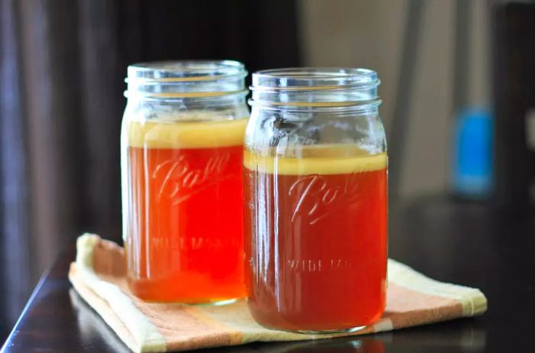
Width across the glass mason jar at (315, 201), please.
9.3cm
What's the real length of the glass mason jar at (315, 201), longest dimension?
17.3cm
Checking: how far is the jar mouth at (315, 87) from my camera right now?
88.9cm
Length of the jar rim at (314, 78) (longest side)?
8.2cm
length the jar mouth at (315, 87) please
8.5cm
